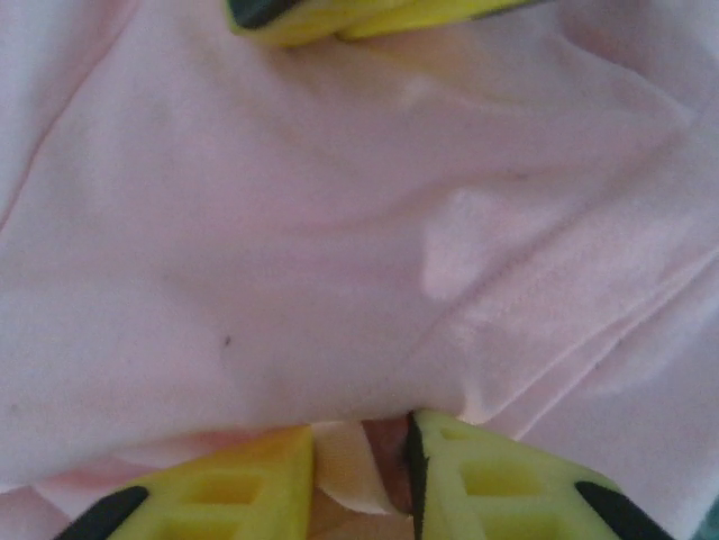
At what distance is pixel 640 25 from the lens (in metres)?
0.117

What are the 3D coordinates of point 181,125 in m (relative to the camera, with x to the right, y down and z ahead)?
(-0.042, -0.035, 0.106)

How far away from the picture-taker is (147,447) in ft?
0.308

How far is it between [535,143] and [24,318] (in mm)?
127

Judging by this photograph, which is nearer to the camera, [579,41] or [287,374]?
[287,374]

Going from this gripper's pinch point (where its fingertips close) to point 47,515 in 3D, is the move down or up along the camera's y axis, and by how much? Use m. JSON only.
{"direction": "down", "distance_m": 0.017}

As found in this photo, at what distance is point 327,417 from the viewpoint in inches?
3.68

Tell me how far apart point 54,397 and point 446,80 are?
116 mm

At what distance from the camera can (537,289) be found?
0.102m

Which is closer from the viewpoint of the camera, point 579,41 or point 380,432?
point 380,432

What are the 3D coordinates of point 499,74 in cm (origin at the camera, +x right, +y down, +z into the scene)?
(3.7, -5.0, 11.2)

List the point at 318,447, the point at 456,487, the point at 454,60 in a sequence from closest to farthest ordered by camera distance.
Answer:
the point at 456,487, the point at 318,447, the point at 454,60

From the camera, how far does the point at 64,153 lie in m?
0.106

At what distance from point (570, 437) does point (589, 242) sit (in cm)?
4.5

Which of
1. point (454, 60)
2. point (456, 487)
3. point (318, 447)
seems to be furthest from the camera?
point (454, 60)

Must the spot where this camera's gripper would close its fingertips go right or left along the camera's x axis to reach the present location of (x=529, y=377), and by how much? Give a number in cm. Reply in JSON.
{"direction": "right", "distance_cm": 4.0}

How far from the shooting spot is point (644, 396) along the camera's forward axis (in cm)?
10.3

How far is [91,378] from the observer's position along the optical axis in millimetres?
94

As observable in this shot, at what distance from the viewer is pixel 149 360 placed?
0.095m

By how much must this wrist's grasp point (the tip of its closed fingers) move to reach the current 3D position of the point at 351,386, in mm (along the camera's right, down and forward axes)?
(-2, -10, 2)

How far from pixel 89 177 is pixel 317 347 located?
0.068 meters

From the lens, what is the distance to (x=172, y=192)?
0.341ft

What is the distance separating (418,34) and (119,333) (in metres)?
0.102

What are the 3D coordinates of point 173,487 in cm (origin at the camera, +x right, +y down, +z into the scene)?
(-2.7, 3.2, 6.5)

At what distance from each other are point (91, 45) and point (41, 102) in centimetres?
1.9

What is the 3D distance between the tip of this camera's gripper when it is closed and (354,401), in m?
0.007
